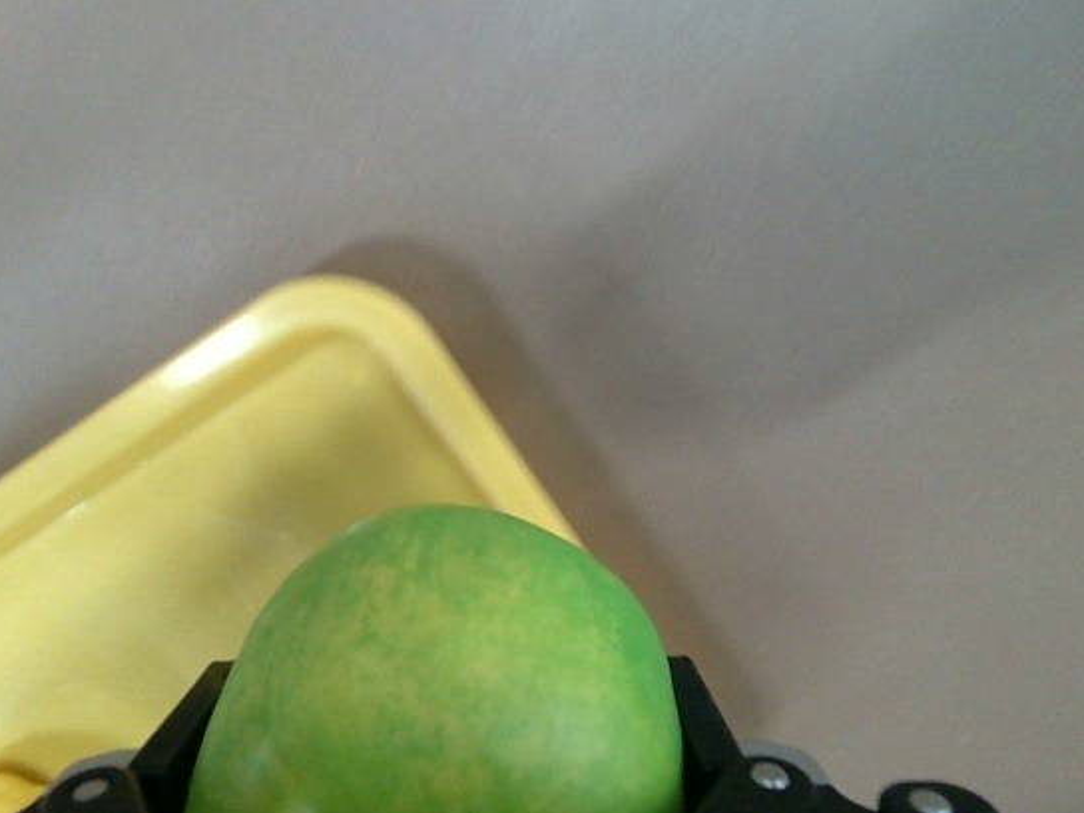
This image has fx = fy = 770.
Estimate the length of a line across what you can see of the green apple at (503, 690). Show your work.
Real size ≈ 7.0 cm
Opposite edges: (224, 690), (670, 690)
Size in the image = 670 − 224 = 446 px
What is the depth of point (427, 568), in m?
0.117
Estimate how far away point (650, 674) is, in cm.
12.1
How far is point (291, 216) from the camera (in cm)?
24.7
